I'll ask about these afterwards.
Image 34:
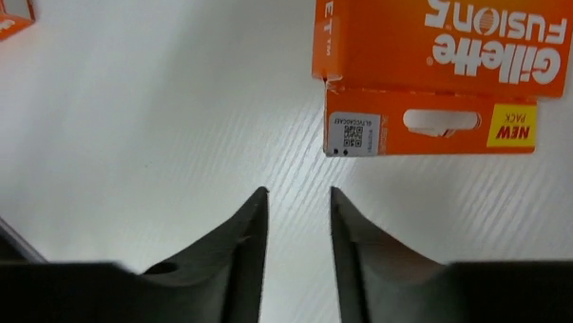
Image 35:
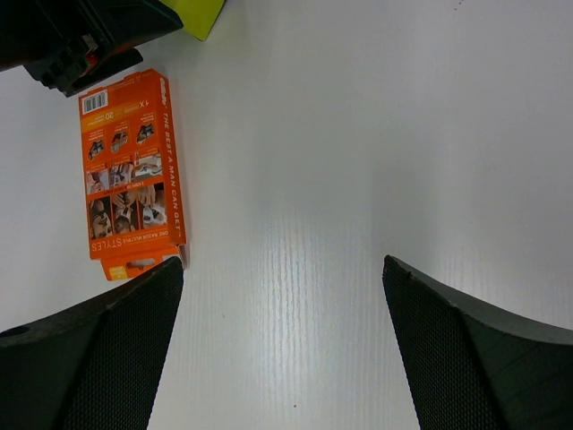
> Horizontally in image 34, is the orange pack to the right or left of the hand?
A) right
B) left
A
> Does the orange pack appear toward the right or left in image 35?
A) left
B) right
A
